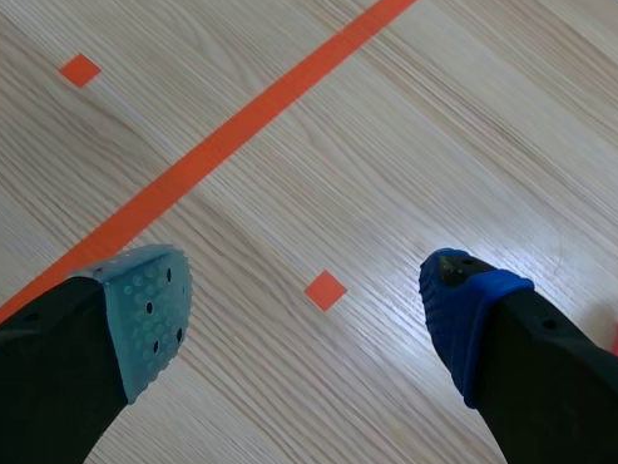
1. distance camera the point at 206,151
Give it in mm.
331
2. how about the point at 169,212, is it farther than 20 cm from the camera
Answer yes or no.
Yes
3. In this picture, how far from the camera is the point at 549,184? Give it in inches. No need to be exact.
14
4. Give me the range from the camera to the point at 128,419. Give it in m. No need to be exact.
0.27
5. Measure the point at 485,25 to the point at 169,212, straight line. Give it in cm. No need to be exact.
29
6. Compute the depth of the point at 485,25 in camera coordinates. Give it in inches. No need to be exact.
16
